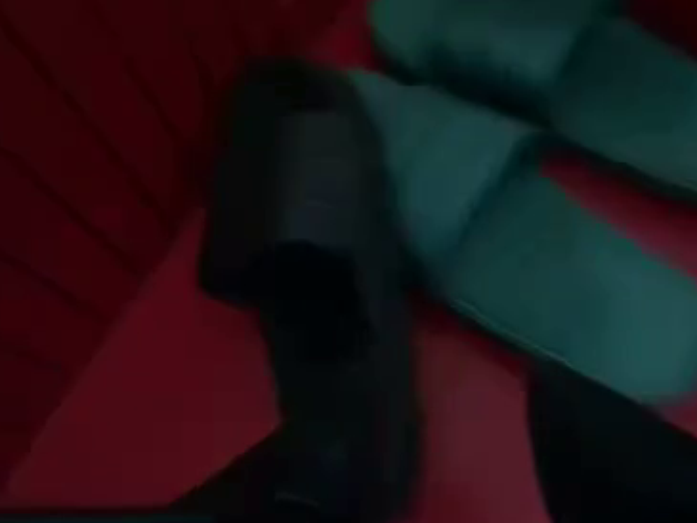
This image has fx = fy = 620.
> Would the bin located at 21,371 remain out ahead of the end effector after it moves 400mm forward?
No.
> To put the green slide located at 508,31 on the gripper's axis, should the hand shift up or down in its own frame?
Up.
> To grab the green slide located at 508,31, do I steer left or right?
Right.
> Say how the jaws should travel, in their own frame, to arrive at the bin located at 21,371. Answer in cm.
Left by 19.8cm, down by 8.9cm, forward by 17.2cm.
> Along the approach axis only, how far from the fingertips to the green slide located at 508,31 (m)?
0.266m.
